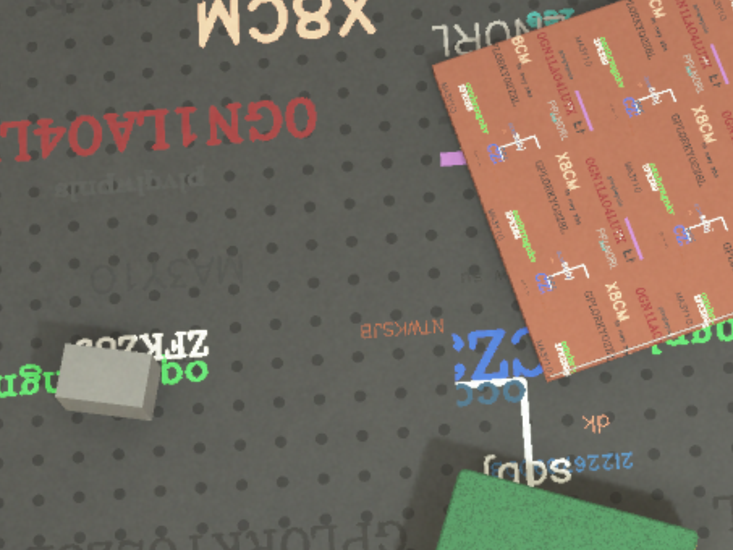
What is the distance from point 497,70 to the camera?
1.116 metres

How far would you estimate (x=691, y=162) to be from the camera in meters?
1.094

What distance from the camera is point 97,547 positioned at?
1076 millimetres

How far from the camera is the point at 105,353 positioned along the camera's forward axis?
1.077 meters

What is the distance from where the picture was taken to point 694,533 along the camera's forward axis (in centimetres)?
101.8

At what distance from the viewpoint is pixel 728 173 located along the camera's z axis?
109.1cm

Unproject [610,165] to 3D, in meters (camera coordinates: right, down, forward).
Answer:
(0.111, -0.050, 1.097)

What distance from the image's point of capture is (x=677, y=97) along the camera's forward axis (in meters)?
1.104

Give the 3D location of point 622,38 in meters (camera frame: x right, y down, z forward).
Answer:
(0.118, -0.109, 1.116)

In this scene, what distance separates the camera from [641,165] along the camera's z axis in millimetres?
1096

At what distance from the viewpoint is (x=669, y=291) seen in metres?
1.077
